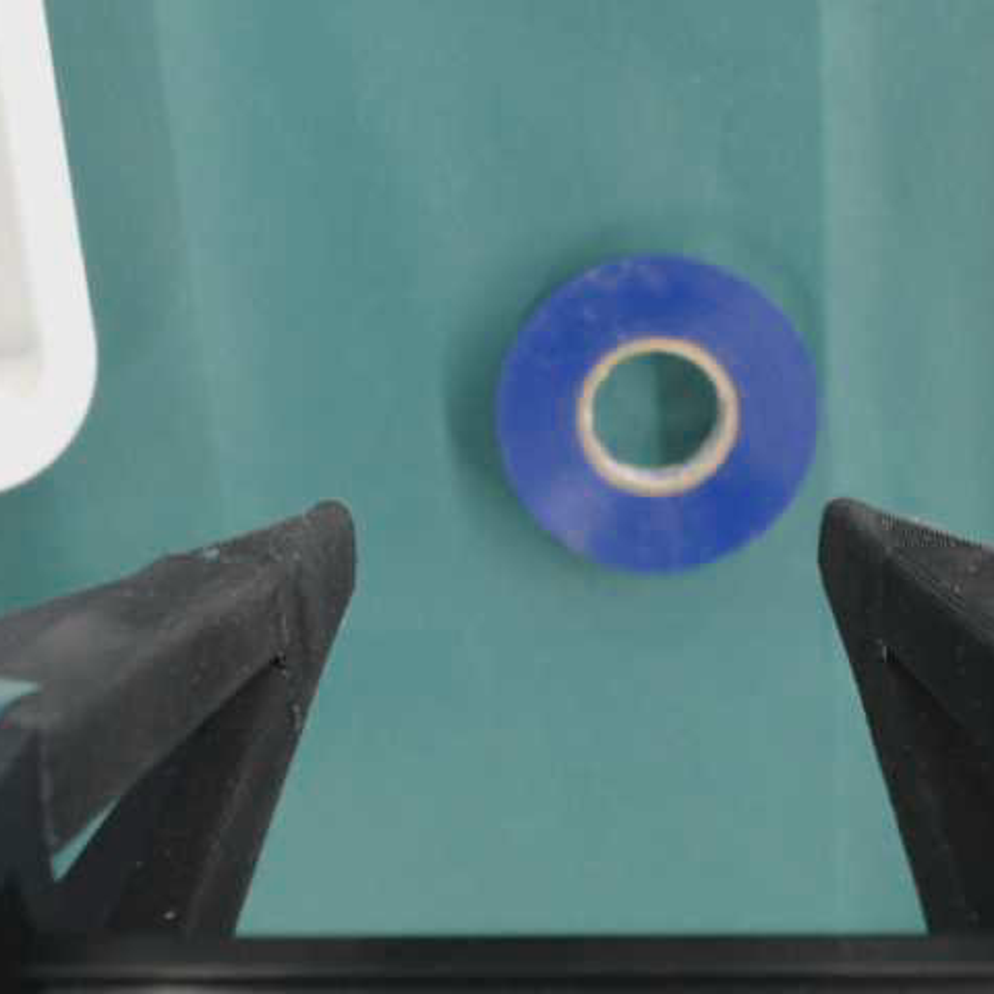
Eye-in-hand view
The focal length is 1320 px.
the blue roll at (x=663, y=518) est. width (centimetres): 7
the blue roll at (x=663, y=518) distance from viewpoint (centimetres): 31
